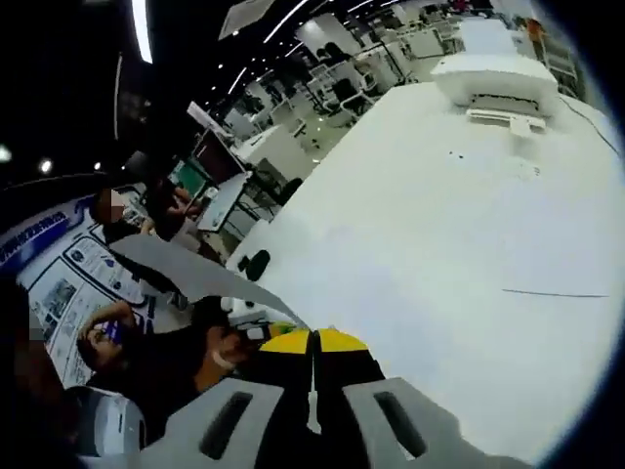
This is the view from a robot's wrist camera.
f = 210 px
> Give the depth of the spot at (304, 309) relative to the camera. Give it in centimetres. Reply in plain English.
That's 40.7 centimeters.
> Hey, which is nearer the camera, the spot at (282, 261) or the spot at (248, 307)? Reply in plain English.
The spot at (248, 307).
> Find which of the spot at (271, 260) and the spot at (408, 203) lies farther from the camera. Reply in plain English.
The spot at (271, 260) is the more distant one.
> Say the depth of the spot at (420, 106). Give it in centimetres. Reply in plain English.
56.1 centimeters from the camera.
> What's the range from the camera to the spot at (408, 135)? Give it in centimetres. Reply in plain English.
I'd estimate 51.4 centimeters.
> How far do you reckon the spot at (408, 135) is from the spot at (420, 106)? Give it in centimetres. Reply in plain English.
I'd say 20.2 centimeters.
